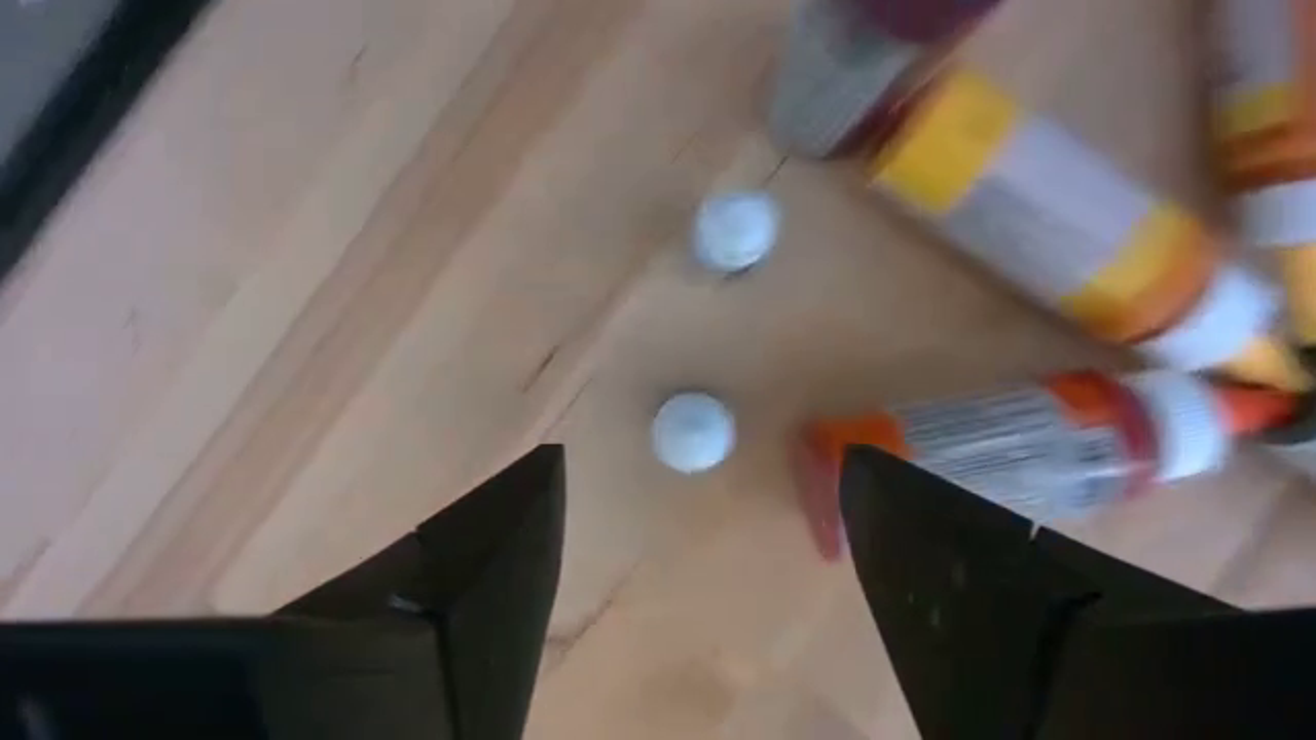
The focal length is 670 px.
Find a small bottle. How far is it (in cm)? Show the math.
Position in the image: (1062, 445)
Endpoints: (1035, 385), (1060, 516)
Apparent size = sqrt((1060 - 1035)^2 + (516 - 385)^2) = 133 px
Actual size: about 3.0 cm
Distance from the camera = focal length * actual size / apparent size = 670 * 3.0 / 133 = 15.1 cm
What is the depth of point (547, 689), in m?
0.183
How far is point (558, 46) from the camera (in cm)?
17.9
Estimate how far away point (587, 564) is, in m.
0.182
